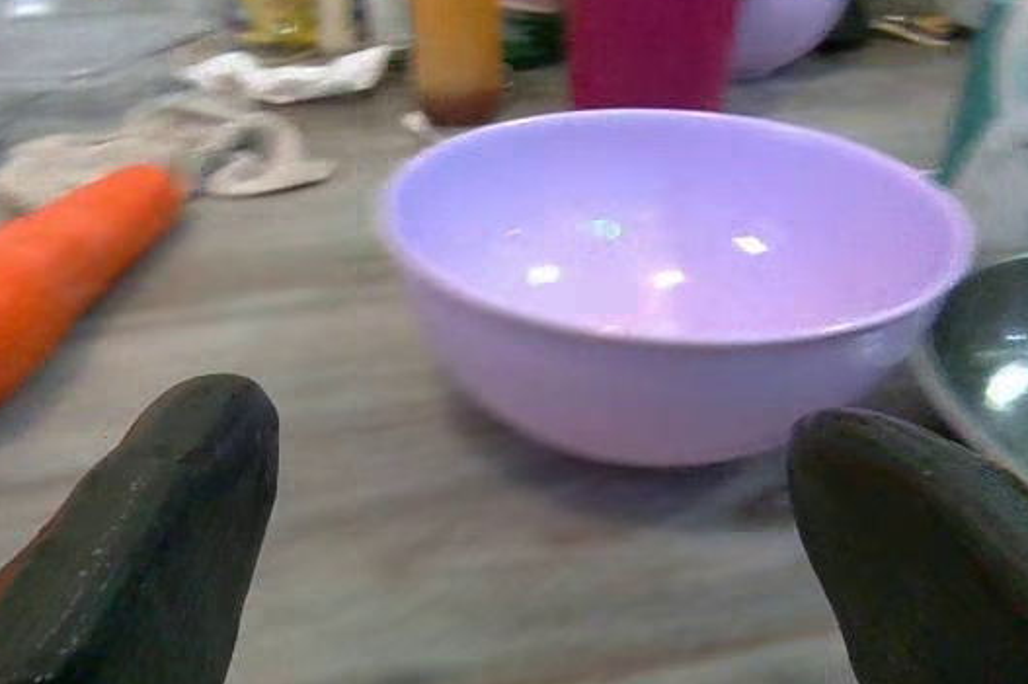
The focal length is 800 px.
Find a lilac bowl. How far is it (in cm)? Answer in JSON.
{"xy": [648, 287], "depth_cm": 24.6}
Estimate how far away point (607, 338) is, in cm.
14.6
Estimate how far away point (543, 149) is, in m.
0.247
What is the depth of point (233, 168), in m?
0.375
